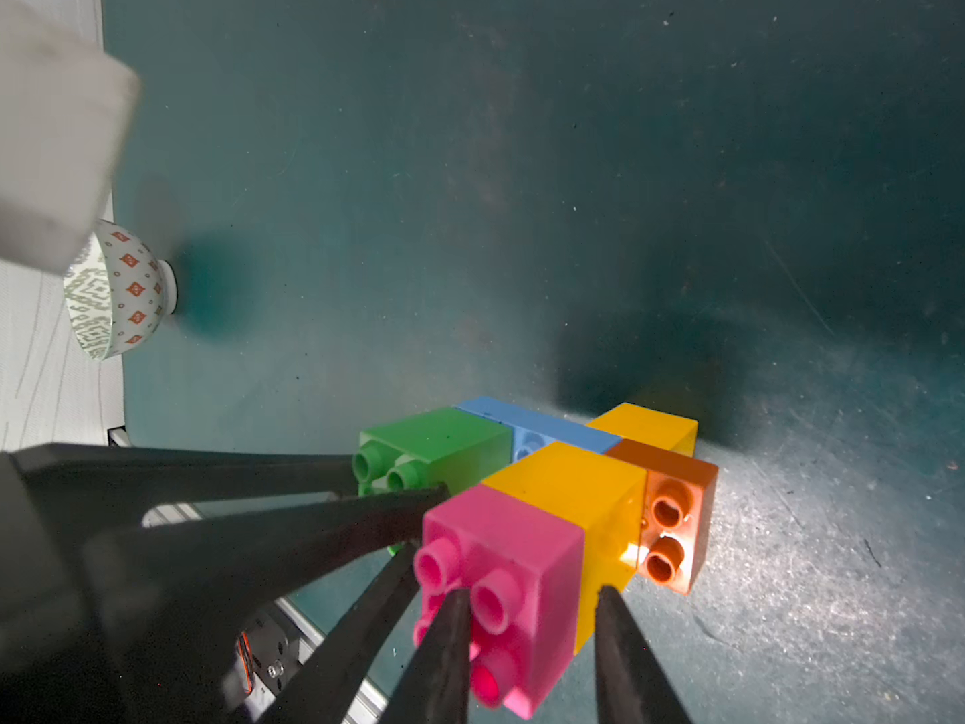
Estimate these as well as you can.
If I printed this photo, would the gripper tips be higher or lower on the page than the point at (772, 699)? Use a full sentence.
The gripper tips are higher in the photo.
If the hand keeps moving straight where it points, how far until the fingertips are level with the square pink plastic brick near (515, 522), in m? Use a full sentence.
The axial distance from the jaws to the square pink plastic brick near (515, 522) is 0.011 m.
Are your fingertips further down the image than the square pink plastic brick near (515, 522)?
Yes.
